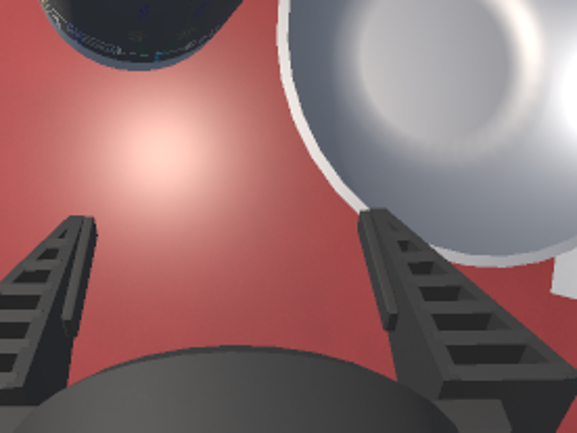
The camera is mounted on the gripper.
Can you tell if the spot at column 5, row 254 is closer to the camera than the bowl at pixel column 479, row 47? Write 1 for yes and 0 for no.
1
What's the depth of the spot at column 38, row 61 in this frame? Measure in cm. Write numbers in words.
Seventeen centimetres.
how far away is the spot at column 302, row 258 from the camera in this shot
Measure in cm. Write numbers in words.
Twenty centimetres.
